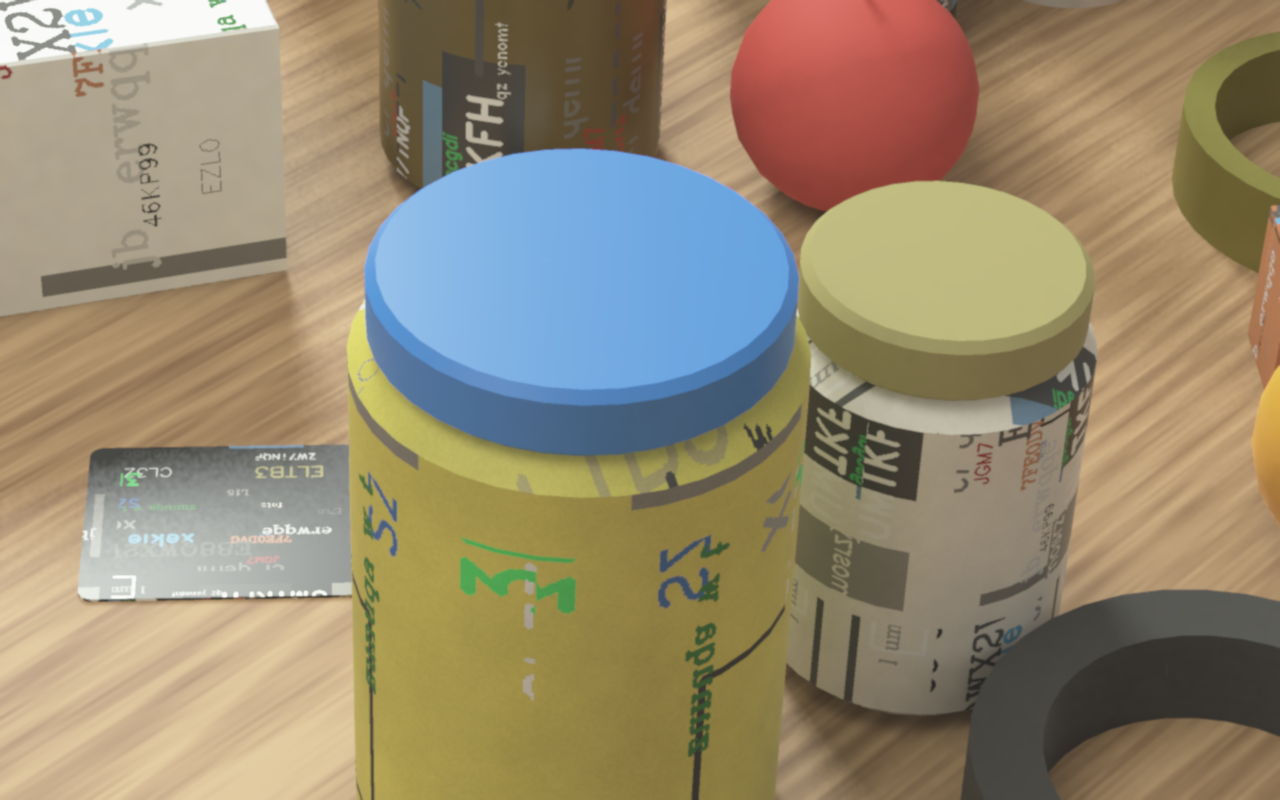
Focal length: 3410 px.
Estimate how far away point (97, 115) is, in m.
0.813
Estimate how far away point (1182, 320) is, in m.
0.857
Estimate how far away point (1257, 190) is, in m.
0.862
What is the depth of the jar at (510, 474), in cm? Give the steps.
Physical size ≈ 8.5 cm
Edges: (349, 474), (801, 474)
Size in pixels = 801 − 349 = 452 px
Depth = focal length × physical size / size in pixels = 3410 × 8.5 / 452 = 64.1 cm
